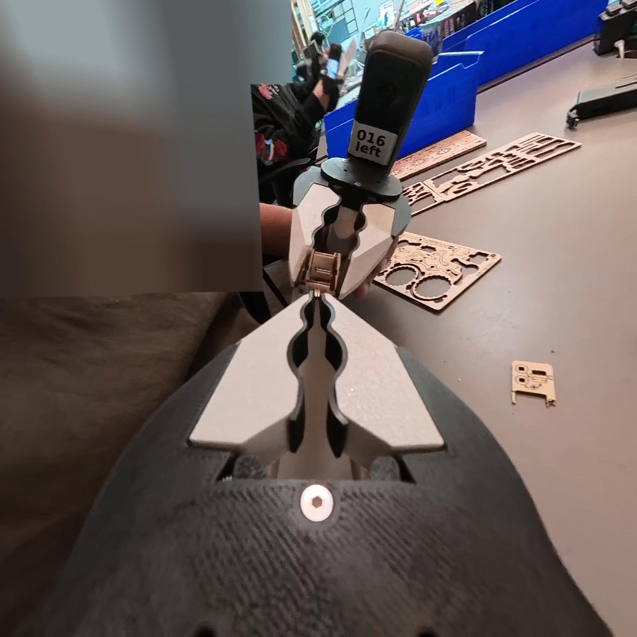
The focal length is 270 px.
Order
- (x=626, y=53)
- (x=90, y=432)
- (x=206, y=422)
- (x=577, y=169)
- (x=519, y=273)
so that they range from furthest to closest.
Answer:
(x=626, y=53)
(x=577, y=169)
(x=519, y=273)
(x=90, y=432)
(x=206, y=422)

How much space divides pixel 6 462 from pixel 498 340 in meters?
0.312

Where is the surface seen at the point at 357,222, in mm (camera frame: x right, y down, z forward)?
(30, -74, 207)

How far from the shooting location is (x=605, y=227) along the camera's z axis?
0.787 feet

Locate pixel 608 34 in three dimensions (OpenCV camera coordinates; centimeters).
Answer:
(51.3, -50.3, 47.3)

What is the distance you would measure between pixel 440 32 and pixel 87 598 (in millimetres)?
1206

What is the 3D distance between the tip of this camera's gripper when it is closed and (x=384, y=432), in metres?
0.097

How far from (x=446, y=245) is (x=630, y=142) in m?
0.236

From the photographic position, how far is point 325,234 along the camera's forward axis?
9.35 inches

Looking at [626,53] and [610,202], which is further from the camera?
[626,53]

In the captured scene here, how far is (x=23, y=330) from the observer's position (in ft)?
0.541

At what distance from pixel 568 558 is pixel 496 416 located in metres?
0.069

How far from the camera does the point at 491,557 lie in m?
0.043

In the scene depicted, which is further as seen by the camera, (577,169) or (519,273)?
(577,169)

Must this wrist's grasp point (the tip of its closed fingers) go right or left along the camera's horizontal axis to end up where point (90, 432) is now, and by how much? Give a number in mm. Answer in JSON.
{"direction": "left", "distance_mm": 136}

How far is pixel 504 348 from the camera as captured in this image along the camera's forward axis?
20.3 cm

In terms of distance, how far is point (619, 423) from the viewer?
14.9cm

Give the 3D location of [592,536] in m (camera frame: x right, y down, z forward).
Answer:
(0.129, 0.103, 0.126)

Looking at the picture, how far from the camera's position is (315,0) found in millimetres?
3758

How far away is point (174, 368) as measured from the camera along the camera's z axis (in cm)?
21.5

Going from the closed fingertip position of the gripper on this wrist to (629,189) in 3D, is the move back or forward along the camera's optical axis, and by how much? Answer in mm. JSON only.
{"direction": "forward", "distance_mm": 105}

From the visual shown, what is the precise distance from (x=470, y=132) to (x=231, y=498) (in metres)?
0.658

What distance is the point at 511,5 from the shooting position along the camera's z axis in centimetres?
69.1

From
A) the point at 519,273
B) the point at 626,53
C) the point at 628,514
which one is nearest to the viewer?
the point at 628,514

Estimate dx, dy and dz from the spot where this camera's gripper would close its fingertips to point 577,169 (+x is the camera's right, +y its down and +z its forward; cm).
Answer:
(29.9, -15.8, 15.6)

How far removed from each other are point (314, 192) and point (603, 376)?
8.94 inches

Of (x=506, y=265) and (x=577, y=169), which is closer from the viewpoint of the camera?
(x=506, y=265)
